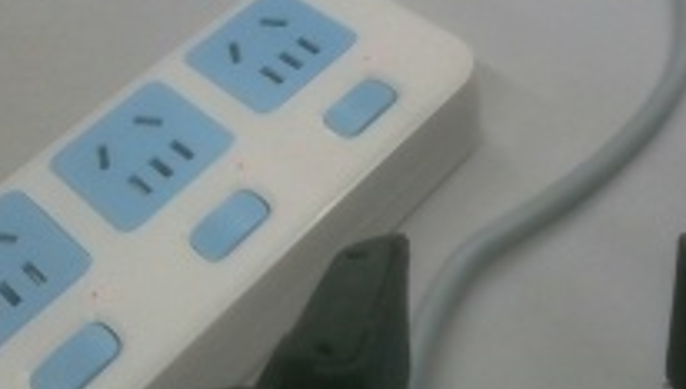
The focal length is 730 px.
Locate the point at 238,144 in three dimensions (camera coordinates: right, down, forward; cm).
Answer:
(-2.4, -1.2, 18.0)

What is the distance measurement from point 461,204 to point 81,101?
126mm

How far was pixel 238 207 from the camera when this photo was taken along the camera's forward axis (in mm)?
170

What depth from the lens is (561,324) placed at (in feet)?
0.542

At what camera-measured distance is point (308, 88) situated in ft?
0.607

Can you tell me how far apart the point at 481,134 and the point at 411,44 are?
1.30 inches

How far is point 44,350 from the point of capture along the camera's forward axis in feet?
0.524

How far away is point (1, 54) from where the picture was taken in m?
0.262

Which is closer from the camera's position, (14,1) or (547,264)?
(547,264)

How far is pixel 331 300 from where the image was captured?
87mm

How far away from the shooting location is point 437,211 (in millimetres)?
190

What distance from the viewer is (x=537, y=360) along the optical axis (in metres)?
0.162

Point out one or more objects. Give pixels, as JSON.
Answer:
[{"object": "cord", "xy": [571, 184]}]

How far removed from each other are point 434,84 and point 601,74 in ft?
0.192

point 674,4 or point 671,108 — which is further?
point 674,4

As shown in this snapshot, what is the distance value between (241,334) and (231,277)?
14 mm

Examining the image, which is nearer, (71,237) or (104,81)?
(71,237)

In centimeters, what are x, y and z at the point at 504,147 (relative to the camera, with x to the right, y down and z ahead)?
(4.5, -1.3, 19.7)
